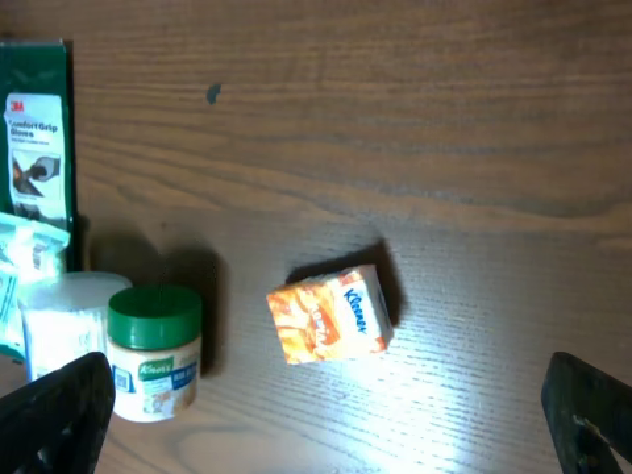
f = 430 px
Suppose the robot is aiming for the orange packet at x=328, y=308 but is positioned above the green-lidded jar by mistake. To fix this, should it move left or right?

right

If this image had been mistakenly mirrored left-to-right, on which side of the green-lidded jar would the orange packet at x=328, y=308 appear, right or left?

left

